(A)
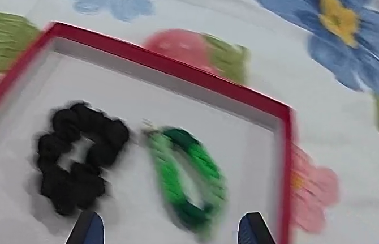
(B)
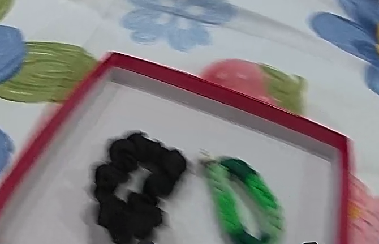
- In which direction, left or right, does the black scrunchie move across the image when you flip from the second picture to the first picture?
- left
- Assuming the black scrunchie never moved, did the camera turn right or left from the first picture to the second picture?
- left
